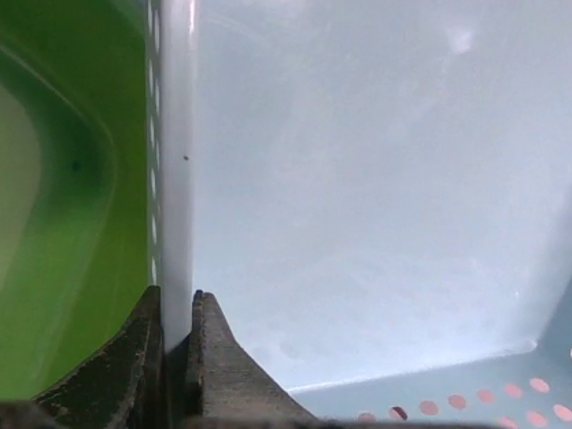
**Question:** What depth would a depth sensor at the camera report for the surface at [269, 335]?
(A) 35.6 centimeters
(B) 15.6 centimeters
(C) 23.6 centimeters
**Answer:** C

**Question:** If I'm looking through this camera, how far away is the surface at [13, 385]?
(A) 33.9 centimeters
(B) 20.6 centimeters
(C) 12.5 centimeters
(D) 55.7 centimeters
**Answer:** A

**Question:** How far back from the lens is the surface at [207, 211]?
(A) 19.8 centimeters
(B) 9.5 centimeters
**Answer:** A

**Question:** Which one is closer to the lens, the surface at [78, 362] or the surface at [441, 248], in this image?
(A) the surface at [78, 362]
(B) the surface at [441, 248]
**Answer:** B

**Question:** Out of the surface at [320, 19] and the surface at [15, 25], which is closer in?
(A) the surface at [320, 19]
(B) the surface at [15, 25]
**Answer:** A

